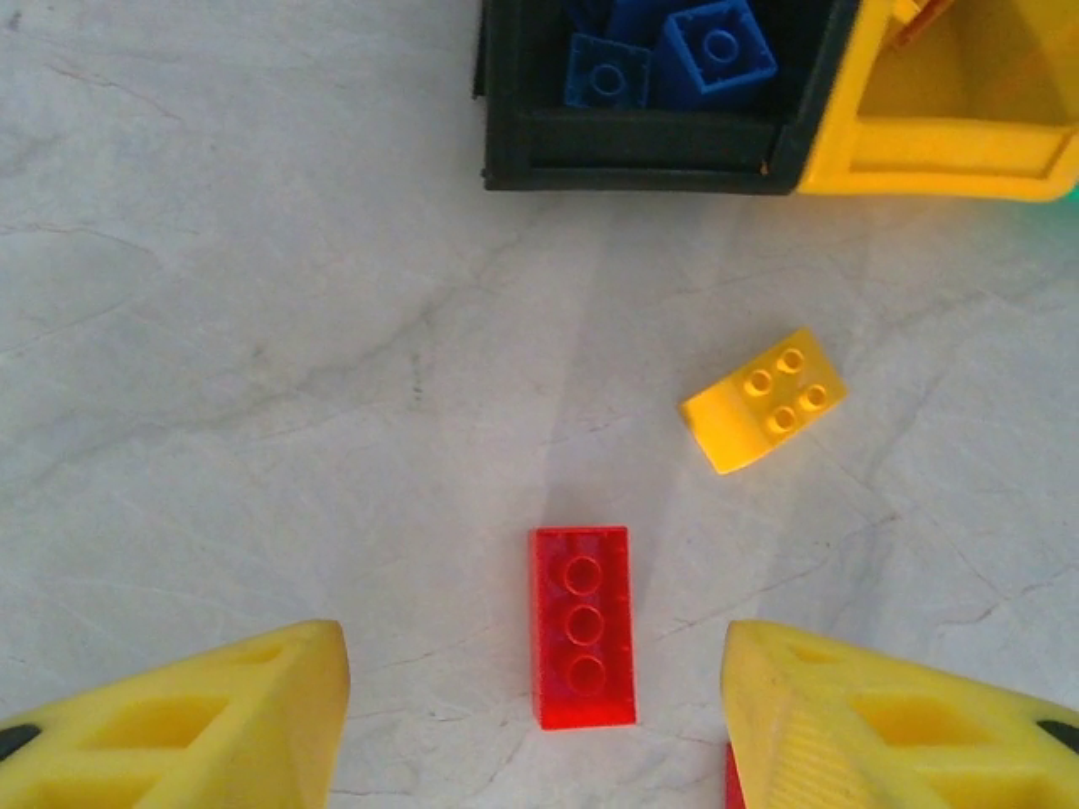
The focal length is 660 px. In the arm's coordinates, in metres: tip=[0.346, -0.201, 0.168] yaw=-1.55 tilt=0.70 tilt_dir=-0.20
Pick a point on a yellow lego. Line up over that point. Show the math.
Yellow lego: at (773, 396)
Going straight down, the gripper lands at: (457, 598)
Gap right in the image ≈ 0.113 m
Gap up in the image ≈ 0.072 m
Image right, in the arm's axes = (cos(yaw), sin(yaw)) = (cos(-1.55), sin(-1.55)) = (0.021, -1.000)
Image up, in the arm's axes = (-sin(yaw), cos(yaw)) = (1.000, 0.021)
Move = gap right * image right + gap up * image up = 0.113 * (0.021, -1.000) + 0.072 * (1.000, 0.021) = (0.074, -0.111) m
New position = tip + move = (0.346, -0.201) + (0.074, -0.111) = (0.420, -0.312) m
Distance to move = sqrt(0.074^2 + (-0.111)^2) = 0.133 m
Already lined up (within 0.02 m)? 0.133 >= 0.02, so no
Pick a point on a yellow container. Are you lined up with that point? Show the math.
Yellow container: at (971, 105)
Going straight down, the gripper lands at: (457, 598)
Gap right in the image ≈ 0.231 m
Gap up in the image ≈ 0.216 m
Image right, in the arm's axes = (cos(yaw), sin(yaw)) = (cos(-1.55), sin(-1.55)) = (0.021, -1.000)
Image up, in the arm's axes = (-sin(yaw), cos(yaw)) = (1.000, 0.021)
Move = gap right * image right + gap up * image up = 0.231 * (0.021, -1.000) + 0.216 * (1.000, 0.021) = (0.221, -0.226) m
New position = tip + move = (0.346, -0.201) + (0.221, -0.226) = (0.567, -0.427) m
Distance to move = sqrt(0.221^2 + (-0.226)^2) = 0.316 m
Lined up (within 0.02 m)? 0.316 >= 0.02, so no
